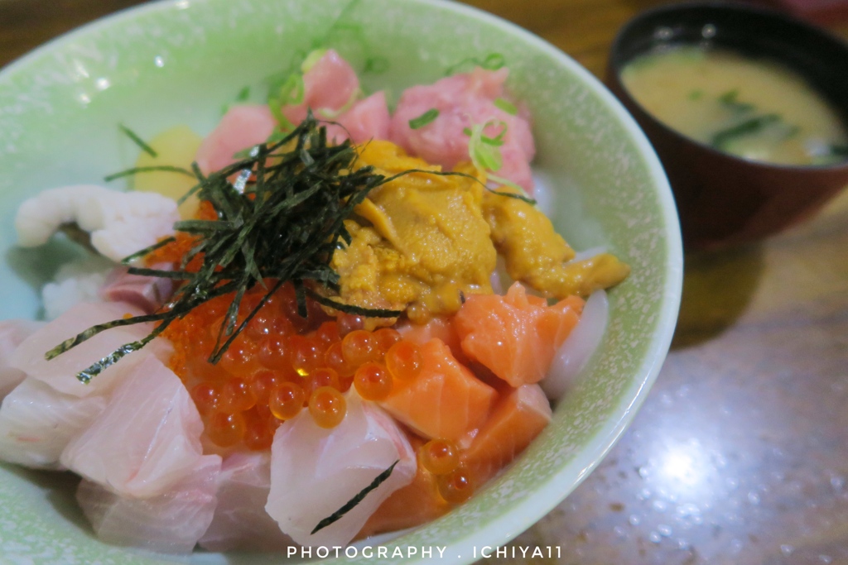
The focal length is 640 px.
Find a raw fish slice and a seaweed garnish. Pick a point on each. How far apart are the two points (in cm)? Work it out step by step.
Raw fish slice: at (98, 217), depth: about 15.0 cm
Seaweed garnish: at (354, 500), depth: about 11.6 cm
Gap across the image: about 8.4 cm
Depth gap = 15.0 - 11.6 = 3.4 cm
Total distance = sqrt(gap across the image^2 + depth gap^2) = sqrt(8.4^2 + 3.4^2) = 9.1 cm
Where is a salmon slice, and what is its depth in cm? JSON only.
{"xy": [515, 332], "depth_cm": 13.0}
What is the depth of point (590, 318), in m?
0.142
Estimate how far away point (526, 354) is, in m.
0.132
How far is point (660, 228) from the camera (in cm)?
13.9
